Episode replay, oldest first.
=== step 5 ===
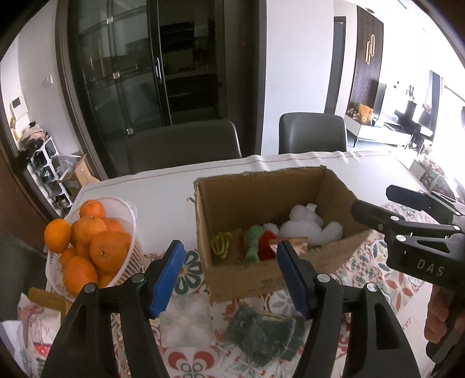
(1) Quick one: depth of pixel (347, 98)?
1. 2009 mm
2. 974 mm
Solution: 1. 2009 mm
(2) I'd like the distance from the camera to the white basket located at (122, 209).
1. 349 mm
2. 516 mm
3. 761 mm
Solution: 1. 349 mm
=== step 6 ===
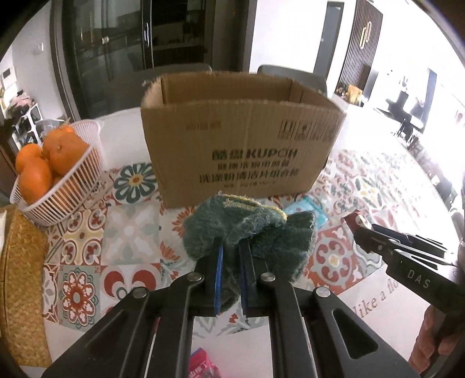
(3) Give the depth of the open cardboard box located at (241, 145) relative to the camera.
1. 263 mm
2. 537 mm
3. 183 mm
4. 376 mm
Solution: 3. 183 mm
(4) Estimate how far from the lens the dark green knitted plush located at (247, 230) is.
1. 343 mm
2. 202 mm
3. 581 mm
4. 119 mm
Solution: 4. 119 mm
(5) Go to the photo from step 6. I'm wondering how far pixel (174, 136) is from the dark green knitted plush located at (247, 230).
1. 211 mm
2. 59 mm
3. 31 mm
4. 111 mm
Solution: 4. 111 mm
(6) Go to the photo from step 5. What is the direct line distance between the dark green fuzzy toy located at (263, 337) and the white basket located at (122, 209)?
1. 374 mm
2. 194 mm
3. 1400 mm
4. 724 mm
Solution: 1. 374 mm
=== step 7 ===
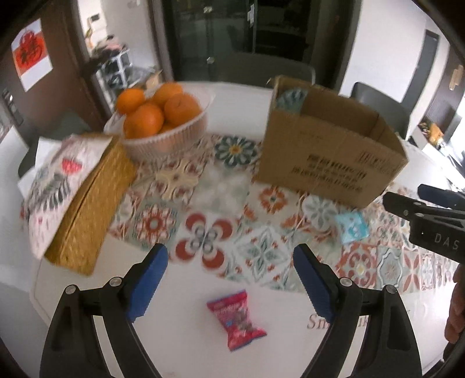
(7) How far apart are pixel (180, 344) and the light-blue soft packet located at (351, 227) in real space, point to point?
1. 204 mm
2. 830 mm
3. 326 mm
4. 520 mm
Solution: 3. 326 mm
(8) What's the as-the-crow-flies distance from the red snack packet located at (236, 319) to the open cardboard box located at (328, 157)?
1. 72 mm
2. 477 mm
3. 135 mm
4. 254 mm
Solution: 4. 254 mm
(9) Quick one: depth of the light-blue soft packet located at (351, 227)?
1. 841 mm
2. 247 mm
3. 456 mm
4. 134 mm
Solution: 2. 247 mm
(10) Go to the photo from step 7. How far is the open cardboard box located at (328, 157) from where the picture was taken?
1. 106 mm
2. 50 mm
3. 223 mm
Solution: 3. 223 mm
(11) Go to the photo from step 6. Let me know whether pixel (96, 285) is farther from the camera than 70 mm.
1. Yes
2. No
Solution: 1. Yes
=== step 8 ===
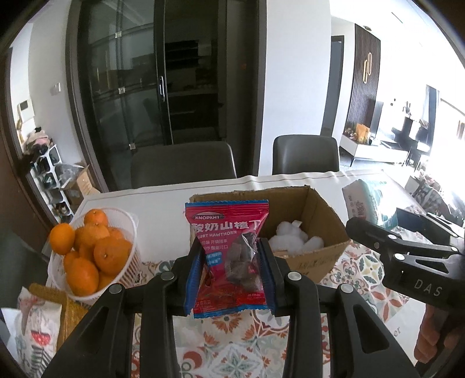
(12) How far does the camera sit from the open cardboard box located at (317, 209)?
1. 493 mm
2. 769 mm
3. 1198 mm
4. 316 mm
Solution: 4. 316 mm
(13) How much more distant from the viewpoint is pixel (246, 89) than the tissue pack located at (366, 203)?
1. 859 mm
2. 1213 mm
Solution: 2. 1213 mm
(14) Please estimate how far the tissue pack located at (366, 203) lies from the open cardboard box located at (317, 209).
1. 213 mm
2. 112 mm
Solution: 1. 213 mm
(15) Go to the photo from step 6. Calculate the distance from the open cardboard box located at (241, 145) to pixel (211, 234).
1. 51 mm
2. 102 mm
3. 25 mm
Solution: 2. 102 mm
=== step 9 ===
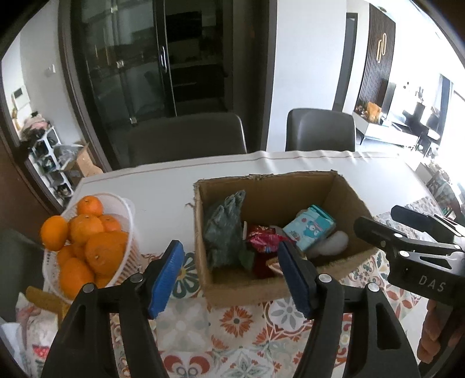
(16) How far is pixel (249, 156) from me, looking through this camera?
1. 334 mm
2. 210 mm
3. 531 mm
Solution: 3. 531 mm
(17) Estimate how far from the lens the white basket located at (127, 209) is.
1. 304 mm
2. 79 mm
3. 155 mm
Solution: 1. 304 mm
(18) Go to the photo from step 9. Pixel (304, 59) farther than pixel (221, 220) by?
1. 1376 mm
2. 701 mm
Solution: 2. 701 mm
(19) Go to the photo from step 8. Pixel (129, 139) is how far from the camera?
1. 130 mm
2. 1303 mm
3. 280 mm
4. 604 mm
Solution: 2. 1303 mm
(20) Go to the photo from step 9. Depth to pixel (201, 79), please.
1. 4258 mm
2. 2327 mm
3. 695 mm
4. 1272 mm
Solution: 4. 1272 mm
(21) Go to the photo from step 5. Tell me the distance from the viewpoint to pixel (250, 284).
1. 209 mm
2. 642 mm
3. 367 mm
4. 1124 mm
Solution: 1. 209 mm
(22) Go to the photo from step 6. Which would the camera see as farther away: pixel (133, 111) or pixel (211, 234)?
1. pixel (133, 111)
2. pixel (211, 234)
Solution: 1. pixel (133, 111)
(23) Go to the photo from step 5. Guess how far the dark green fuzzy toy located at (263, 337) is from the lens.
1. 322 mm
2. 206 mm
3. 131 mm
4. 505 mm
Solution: 2. 206 mm
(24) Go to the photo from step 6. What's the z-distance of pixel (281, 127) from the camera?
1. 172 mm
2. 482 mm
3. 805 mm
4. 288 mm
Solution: 1. 172 mm
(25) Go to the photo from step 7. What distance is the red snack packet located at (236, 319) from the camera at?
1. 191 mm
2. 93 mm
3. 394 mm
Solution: 1. 191 mm
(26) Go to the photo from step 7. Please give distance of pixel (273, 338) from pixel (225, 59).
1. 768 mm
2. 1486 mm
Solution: 1. 768 mm
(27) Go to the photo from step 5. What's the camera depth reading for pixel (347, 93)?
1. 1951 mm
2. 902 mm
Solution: 1. 1951 mm
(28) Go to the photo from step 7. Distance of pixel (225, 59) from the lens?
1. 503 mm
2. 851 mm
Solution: 1. 503 mm
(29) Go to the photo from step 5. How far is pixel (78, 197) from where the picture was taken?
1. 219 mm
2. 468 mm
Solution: 2. 468 mm
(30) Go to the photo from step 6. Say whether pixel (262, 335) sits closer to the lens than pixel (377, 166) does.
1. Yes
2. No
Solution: 1. Yes
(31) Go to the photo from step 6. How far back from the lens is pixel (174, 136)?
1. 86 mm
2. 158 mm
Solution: 2. 158 mm
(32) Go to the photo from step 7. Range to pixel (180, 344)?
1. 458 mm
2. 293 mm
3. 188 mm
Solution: 3. 188 mm
